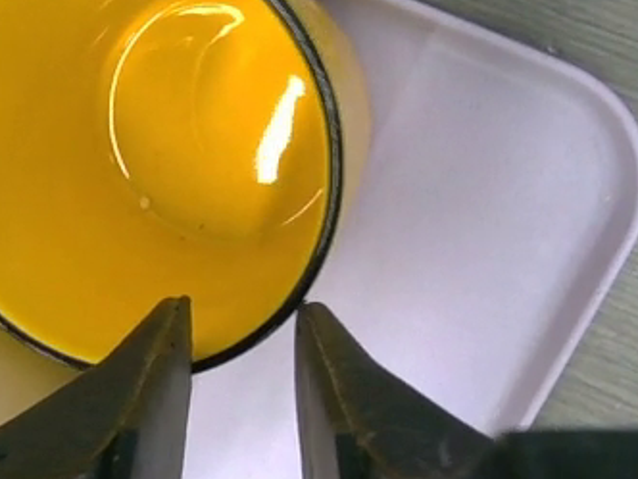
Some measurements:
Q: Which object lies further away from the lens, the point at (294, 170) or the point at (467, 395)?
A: point at (467, 395)
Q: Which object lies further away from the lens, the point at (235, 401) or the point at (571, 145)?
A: point at (235, 401)
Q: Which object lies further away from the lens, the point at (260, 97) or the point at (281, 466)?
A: point at (281, 466)
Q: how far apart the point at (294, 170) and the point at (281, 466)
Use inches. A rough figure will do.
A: 4
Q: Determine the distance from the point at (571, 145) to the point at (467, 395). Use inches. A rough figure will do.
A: 3
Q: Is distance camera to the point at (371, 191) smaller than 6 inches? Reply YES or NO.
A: NO
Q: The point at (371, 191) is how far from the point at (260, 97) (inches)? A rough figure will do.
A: 2
